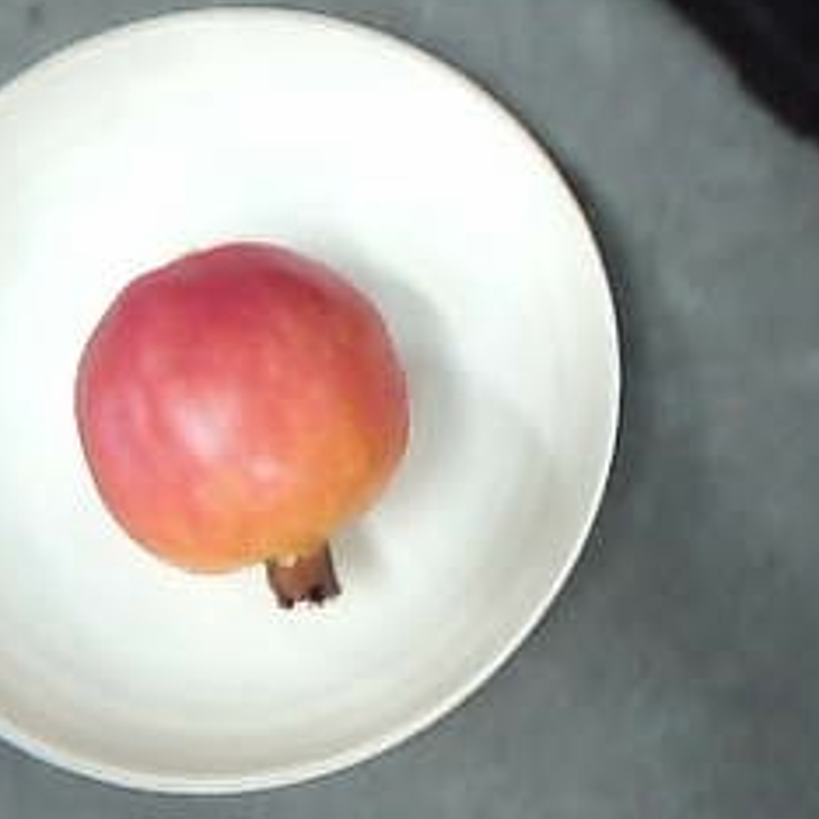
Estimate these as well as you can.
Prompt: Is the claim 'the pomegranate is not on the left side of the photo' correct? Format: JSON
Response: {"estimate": "no"}

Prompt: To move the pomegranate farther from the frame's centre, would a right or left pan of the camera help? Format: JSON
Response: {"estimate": "right"}

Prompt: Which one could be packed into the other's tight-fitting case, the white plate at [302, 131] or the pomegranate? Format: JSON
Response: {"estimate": "the pomegranate"}

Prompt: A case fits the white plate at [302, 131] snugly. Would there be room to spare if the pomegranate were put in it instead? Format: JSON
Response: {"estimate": "yes"}

